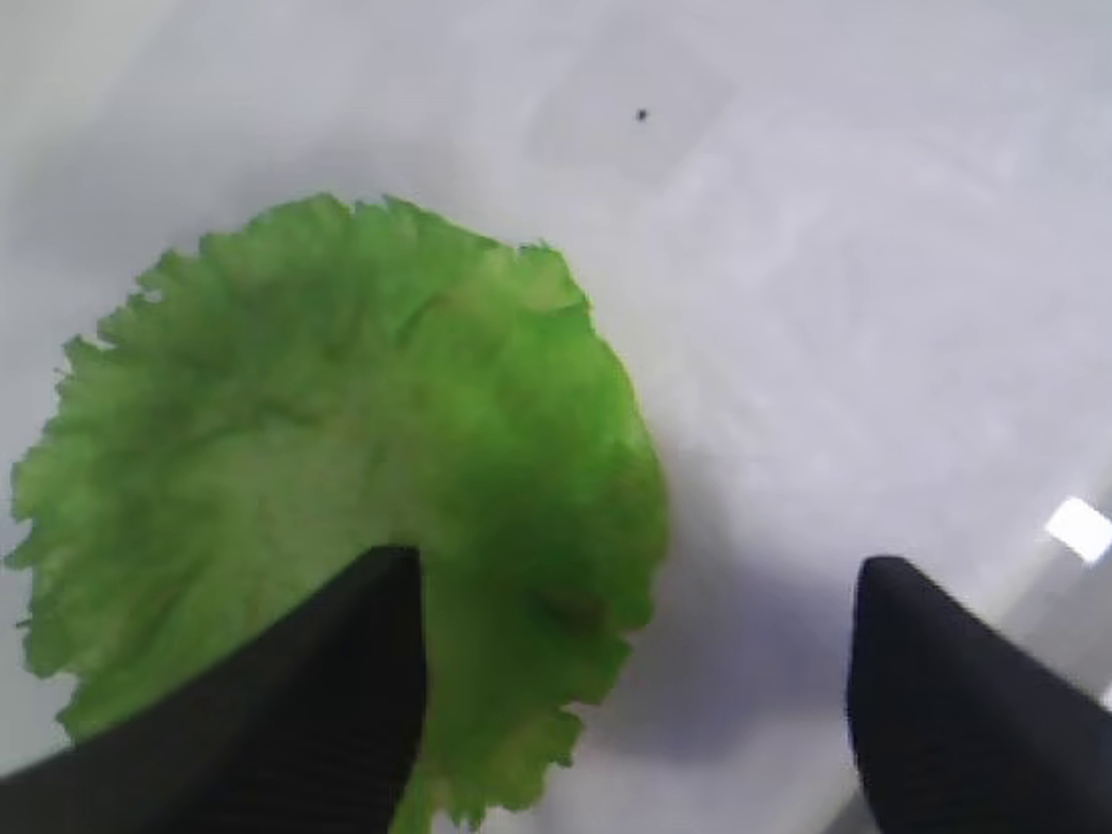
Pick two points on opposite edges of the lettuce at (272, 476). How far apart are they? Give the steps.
True size ≈ 11.9 cm
Opposite edges: (58, 390), (644, 627)
Size in pixels = √((644 − 58)² + (627 − 390)²) = 632 px
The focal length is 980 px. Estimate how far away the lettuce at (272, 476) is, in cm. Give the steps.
Distance = focal length × true size ÷ size in pixels = 980 × 11.9 ÷ 632 = 18.5 cm
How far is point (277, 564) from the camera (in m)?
0.174
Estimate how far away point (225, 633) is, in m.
0.174
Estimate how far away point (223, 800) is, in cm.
6.7
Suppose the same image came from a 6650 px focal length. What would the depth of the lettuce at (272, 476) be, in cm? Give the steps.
Distance = focal length × true size ÷ size in pixels = 6650 × 11.9 ÷ 632 = 125.2 cm
